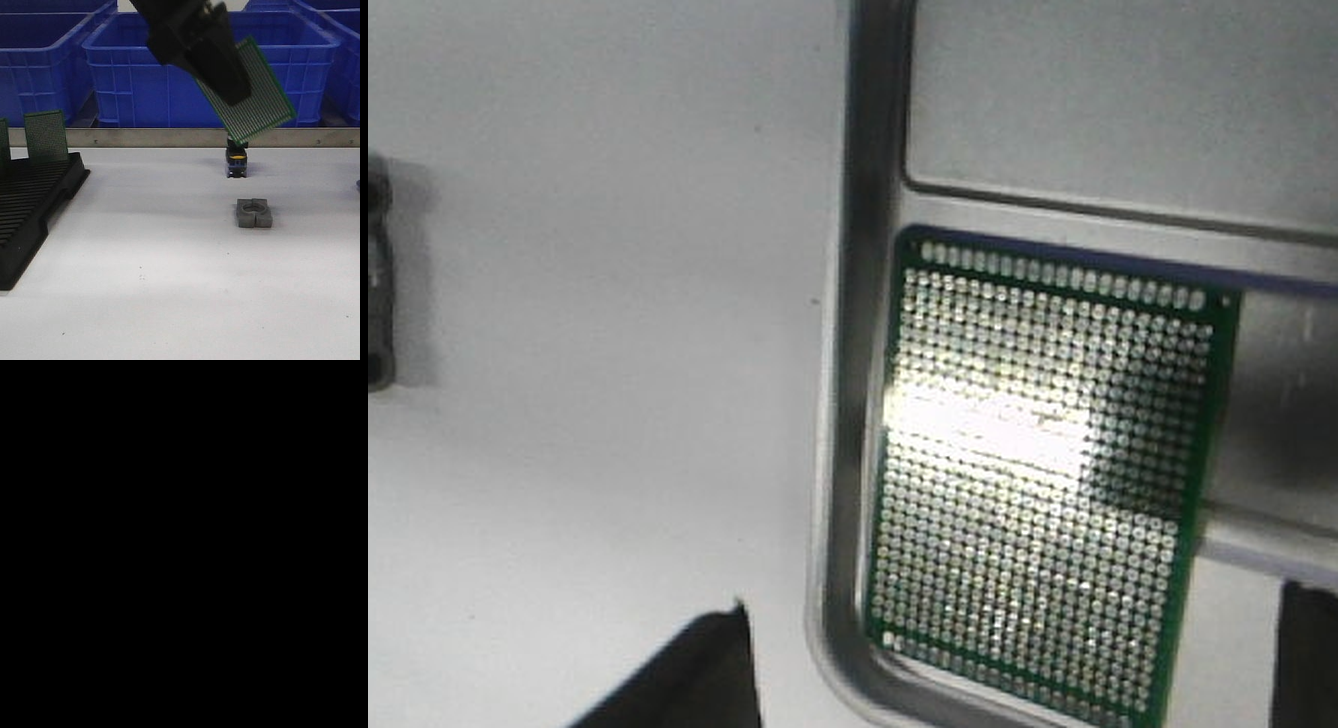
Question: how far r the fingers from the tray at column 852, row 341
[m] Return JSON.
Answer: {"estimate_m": 0.08}

